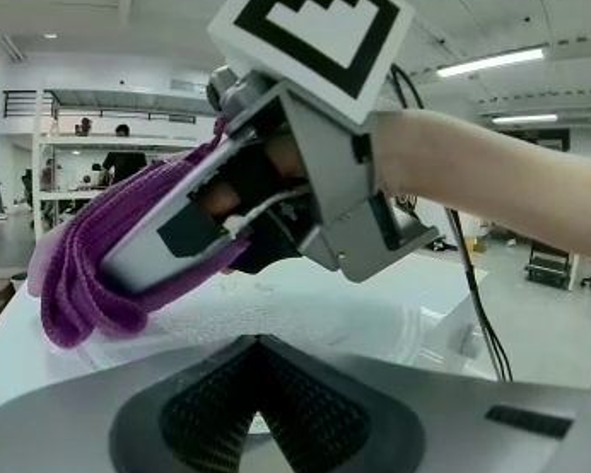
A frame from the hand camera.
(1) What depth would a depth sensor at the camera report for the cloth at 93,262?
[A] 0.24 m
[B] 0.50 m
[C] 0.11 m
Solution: C
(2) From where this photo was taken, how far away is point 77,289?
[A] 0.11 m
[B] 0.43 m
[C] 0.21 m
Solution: A
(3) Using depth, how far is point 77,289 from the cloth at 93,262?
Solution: 0.02 m
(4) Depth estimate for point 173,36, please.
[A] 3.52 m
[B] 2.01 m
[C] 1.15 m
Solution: B
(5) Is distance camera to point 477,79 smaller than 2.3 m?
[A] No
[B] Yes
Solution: A
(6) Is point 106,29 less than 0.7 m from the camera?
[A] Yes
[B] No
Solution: B
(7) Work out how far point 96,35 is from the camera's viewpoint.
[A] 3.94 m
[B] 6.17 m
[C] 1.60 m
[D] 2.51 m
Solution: C
